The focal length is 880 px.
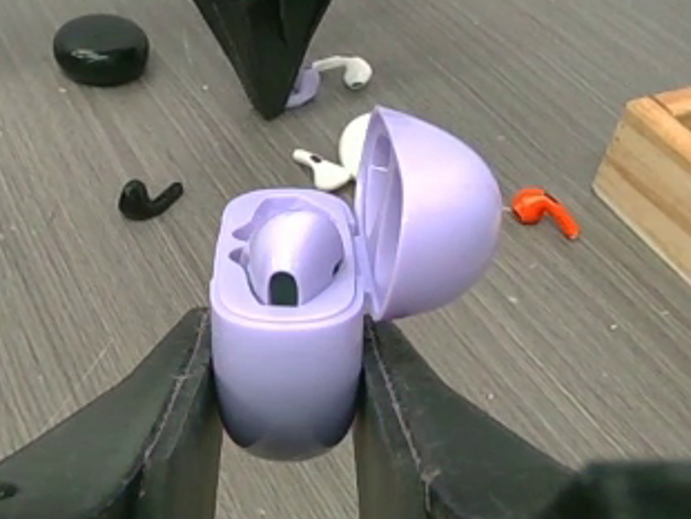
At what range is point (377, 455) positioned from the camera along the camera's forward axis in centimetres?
9.7

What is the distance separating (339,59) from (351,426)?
0.370 meters

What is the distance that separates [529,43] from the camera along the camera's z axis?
0.530 meters

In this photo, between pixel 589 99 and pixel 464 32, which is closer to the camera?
pixel 589 99

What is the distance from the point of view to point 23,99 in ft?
1.392

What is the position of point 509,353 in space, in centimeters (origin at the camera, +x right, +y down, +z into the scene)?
(6.4, 3.6, 34.9)

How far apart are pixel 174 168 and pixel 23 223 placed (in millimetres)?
75

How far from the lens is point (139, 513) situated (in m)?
0.076

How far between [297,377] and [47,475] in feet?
0.125

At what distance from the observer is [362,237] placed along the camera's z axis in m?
0.125

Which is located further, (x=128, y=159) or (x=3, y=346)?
(x=128, y=159)

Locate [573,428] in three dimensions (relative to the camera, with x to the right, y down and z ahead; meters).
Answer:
(0.083, 0.062, 0.327)

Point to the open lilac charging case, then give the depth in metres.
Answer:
(302, 328), 0.108 metres

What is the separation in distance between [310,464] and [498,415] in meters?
0.074

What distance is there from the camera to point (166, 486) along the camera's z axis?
0.289ft

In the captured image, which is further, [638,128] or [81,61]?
[81,61]

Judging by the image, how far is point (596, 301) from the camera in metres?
0.376

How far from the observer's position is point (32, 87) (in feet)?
1.415
